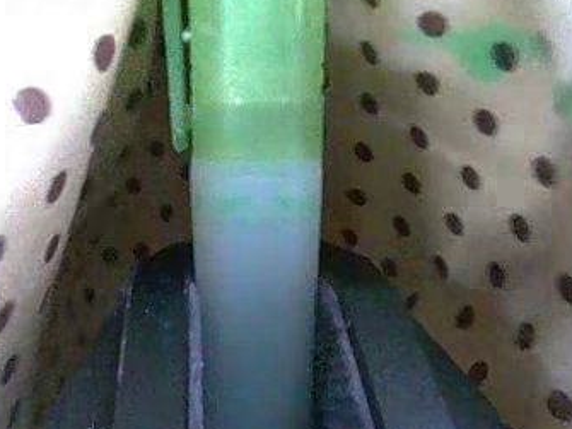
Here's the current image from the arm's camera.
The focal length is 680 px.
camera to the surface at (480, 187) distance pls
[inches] about 3.5 inches
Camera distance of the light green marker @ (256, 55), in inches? about 2.8 inches
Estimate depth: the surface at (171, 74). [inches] about 3.0 inches
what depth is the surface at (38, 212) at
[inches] about 3.0 inches
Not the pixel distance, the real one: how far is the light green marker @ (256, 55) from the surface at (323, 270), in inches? about 1.1 inches
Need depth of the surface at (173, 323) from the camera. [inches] about 2.8 inches
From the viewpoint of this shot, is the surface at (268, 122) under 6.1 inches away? yes
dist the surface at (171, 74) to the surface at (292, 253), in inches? about 1.0 inches
